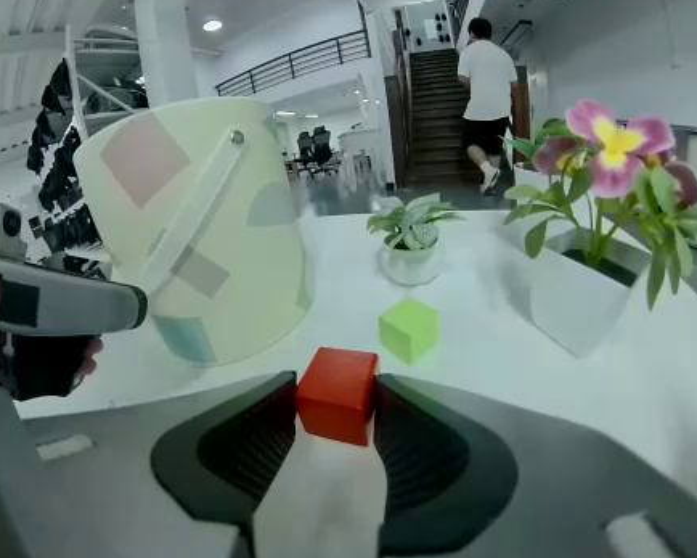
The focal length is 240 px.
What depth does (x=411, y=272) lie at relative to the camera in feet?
0.709

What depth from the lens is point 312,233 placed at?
1.325ft

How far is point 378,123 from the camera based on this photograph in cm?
246.5

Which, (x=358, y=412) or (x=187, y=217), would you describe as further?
(x=187, y=217)

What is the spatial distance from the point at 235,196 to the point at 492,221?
356 mm

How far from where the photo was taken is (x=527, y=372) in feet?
0.436

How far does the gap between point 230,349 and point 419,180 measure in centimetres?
279.2

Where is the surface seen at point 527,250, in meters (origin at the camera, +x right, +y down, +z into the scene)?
(0.107, -0.015, 0.126)

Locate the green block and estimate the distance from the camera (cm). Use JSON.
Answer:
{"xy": [408, 330], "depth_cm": 14.8}

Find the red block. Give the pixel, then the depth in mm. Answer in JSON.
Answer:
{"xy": [339, 391], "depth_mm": 100}

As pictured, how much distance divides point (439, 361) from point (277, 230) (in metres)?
0.149

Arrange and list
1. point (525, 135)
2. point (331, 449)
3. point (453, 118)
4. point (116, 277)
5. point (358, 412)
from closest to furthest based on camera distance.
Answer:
point (358, 412), point (331, 449), point (116, 277), point (525, 135), point (453, 118)

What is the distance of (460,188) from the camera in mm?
2342

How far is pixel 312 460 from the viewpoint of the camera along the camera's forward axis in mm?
115

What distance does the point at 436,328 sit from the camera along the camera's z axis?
0.160 metres

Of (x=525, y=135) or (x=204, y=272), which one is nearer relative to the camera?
(x=204, y=272)

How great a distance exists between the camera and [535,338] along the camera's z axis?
0.499 ft

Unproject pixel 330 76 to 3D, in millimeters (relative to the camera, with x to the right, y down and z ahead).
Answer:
(-368, -4265, 4132)

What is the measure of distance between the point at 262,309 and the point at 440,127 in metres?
3.518
